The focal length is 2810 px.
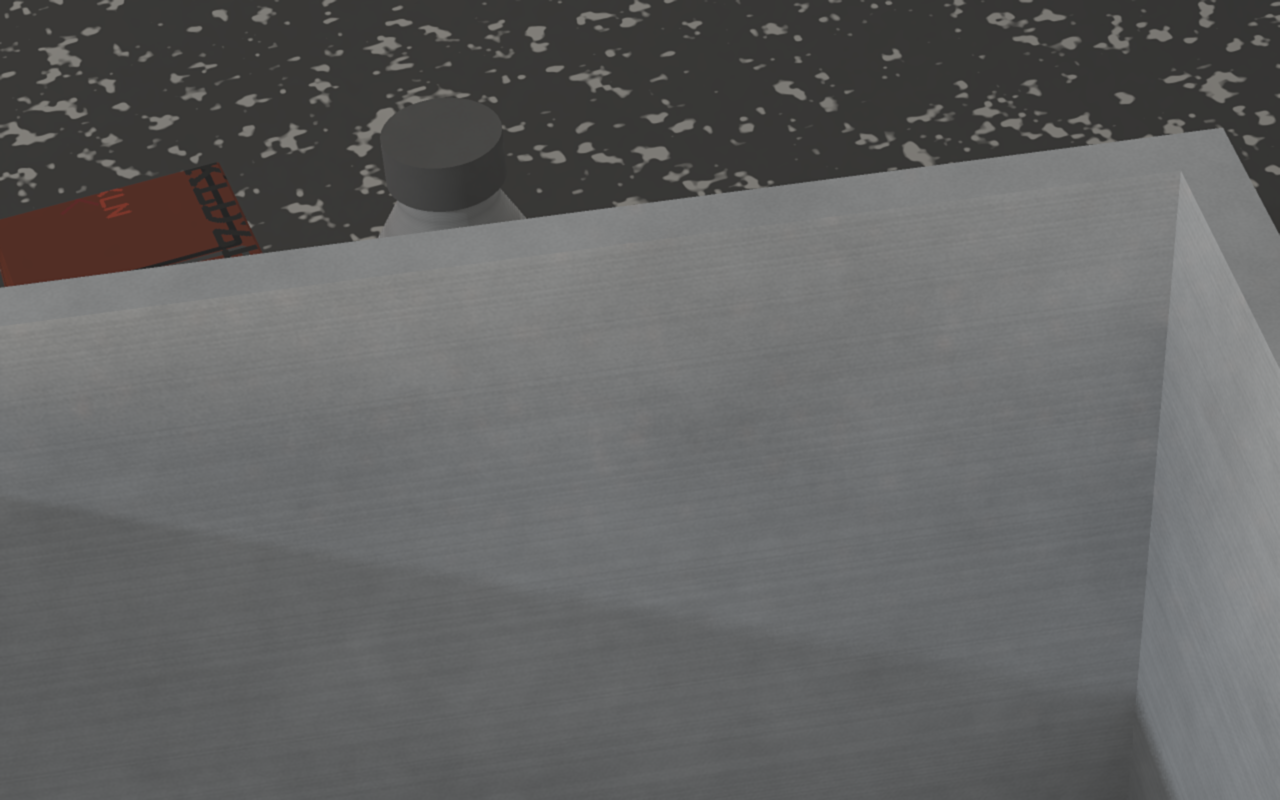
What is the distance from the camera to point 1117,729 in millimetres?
734

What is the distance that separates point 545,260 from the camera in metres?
0.61

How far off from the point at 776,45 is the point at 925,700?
1.323ft

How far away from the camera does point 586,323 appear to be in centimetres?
62.2

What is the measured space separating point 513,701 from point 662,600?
0.05 metres

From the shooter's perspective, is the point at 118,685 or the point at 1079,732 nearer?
the point at 118,685

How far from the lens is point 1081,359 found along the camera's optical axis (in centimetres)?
65.0

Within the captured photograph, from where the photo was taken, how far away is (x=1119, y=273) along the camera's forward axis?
0.64 m

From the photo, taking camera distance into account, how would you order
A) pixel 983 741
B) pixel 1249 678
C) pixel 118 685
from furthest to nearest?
pixel 983 741
pixel 118 685
pixel 1249 678

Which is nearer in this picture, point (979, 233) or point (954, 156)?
point (979, 233)

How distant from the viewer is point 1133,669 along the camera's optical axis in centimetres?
72.0

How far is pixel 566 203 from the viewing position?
3.254 feet

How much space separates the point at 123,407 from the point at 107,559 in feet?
0.15

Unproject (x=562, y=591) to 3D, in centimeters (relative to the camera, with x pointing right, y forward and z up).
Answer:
(-1.9, 67.4, -4.6)

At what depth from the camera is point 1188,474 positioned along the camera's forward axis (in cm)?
64.6

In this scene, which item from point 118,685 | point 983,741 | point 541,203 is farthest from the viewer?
point 541,203

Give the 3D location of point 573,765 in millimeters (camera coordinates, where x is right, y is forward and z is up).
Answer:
(-17, 714, -93)

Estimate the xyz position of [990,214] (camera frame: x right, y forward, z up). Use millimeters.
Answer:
(77, 619, 41)

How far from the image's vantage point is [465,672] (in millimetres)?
687

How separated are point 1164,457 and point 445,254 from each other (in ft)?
0.59

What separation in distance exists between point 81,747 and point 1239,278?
0.983ft

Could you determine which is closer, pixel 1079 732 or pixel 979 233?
pixel 979 233

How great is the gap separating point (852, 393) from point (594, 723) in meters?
0.12
